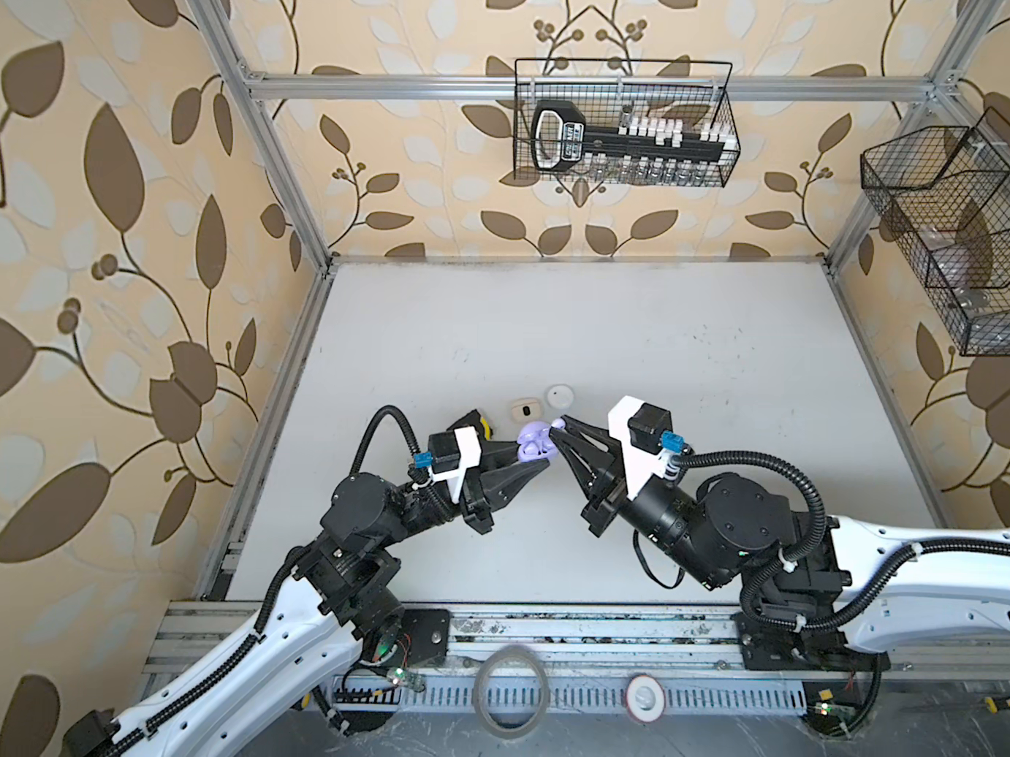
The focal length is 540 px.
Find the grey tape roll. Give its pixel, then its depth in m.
(481, 679), 0.686 m
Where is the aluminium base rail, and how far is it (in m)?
(524, 661), 0.697 m
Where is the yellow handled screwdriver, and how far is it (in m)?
(994, 705), 0.695 m
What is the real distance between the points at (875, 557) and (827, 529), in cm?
4.0
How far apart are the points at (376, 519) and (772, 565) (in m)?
0.349
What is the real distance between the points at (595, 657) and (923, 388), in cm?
74.0
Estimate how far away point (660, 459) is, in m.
0.455
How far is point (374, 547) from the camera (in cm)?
54.4
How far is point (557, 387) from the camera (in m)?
0.997
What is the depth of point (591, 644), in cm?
75.7
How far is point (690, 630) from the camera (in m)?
0.762
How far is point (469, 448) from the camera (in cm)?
52.3
